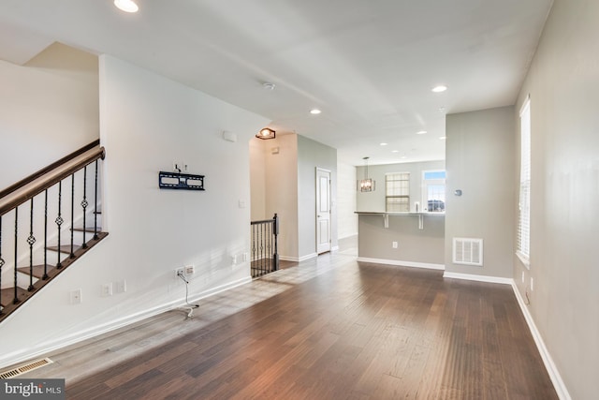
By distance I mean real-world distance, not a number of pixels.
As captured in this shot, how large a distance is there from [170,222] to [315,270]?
2957 millimetres

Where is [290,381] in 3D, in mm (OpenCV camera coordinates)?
(-63, 1291, 2100)

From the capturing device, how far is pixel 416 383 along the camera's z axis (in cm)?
207

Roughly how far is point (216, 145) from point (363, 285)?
302cm

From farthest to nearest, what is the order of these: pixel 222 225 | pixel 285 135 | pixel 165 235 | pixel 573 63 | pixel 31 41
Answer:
pixel 285 135 → pixel 222 225 → pixel 165 235 → pixel 31 41 → pixel 573 63

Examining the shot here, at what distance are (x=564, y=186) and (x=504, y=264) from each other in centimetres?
322

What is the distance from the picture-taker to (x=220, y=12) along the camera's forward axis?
7.48ft

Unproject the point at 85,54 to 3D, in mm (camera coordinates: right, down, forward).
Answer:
(-2599, -1763, 3588)

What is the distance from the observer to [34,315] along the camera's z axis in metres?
2.46

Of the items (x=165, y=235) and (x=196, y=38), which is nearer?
(x=196, y=38)

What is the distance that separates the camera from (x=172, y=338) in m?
2.78

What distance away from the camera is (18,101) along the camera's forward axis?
9.91 feet

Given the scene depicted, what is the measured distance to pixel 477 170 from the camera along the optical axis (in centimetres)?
467

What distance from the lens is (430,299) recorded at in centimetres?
387

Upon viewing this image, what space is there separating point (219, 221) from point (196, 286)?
3.00ft

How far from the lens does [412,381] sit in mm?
2092

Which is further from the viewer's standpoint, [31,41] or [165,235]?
[165,235]

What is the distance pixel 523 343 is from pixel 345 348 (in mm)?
1609

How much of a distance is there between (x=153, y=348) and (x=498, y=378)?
2.76 metres

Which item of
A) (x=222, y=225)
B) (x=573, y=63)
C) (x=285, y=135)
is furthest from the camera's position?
(x=285, y=135)

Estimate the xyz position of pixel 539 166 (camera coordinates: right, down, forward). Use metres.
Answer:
(2.13, -0.30, 2.62)

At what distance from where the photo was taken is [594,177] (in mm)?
1442
